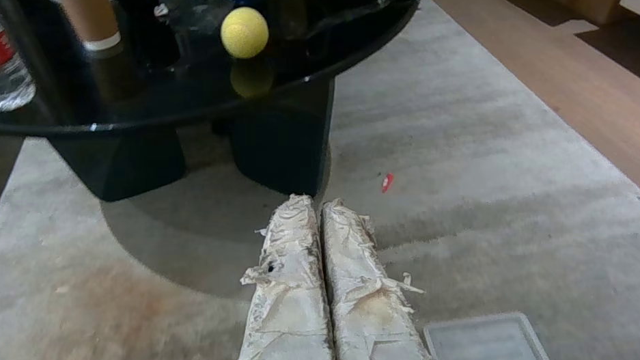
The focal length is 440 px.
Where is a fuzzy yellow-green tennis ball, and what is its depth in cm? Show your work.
Location: (242, 29)
Endpoints: (220, 32), (268, 32)
Size in pixels = 268 − 220 = 48 px
True size ≈ 6.5 cm
Distance from the camera = focal length × true size ÷ size in pixels = 440 × 6.5 ÷ 48 = 59.6 cm
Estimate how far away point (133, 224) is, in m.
1.048
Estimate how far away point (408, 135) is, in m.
1.159
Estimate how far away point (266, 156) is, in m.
0.987
